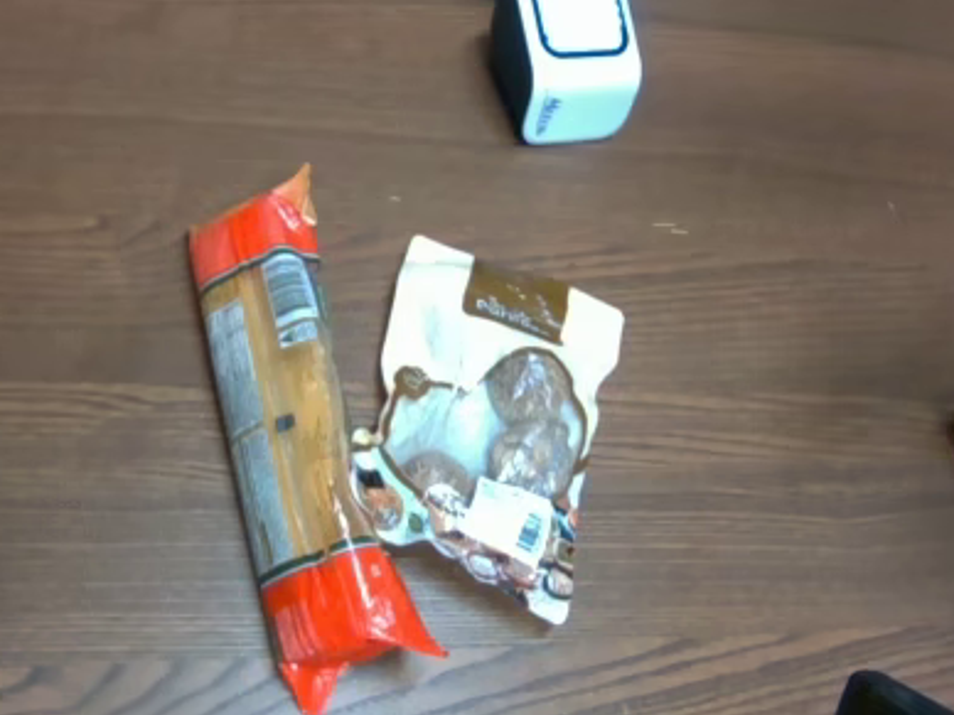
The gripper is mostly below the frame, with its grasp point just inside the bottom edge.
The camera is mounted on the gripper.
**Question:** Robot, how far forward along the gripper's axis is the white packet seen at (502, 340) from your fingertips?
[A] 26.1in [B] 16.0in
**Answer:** [B]

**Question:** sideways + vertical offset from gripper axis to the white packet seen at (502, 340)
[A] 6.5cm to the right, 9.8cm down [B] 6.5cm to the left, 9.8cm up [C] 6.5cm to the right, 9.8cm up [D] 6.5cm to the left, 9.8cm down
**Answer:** [A]

